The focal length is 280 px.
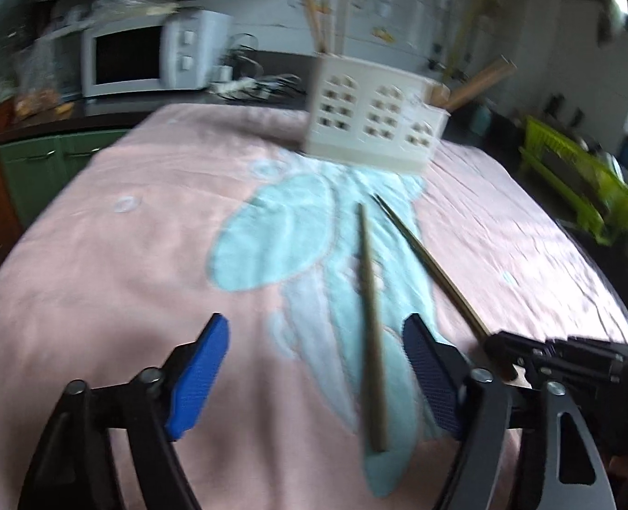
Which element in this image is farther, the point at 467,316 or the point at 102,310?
the point at 467,316

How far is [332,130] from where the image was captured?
349 millimetres

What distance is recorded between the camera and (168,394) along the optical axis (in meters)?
0.064

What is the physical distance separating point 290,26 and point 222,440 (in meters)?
1.173

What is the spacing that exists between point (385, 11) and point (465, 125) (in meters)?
0.605

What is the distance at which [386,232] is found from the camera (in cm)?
27.0

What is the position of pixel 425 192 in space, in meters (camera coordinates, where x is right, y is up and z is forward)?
(0.150, 0.082, 0.355)

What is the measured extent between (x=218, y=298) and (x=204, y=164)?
201 millimetres

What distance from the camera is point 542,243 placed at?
32.5 cm

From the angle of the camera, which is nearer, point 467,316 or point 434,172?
point 467,316

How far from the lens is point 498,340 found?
0.554ft

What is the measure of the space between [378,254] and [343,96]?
0.213m

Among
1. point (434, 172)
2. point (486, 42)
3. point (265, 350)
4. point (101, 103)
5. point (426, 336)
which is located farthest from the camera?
point (486, 42)

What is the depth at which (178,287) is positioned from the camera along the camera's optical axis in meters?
0.181

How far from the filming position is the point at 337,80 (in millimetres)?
302

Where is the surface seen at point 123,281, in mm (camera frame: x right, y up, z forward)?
(-138, -20, 173)

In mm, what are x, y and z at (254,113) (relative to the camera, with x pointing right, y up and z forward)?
(-117, 277, 501)

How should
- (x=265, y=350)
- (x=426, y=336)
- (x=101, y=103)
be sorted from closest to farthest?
(x=426, y=336) → (x=265, y=350) → (x=101, y=103)

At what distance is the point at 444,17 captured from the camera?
2.484 ft

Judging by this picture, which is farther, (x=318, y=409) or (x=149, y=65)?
(x=149, y=65)

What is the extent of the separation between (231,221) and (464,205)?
1.002 ft

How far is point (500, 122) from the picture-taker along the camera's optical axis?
2.929ft

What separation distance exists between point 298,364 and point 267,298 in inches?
2.05
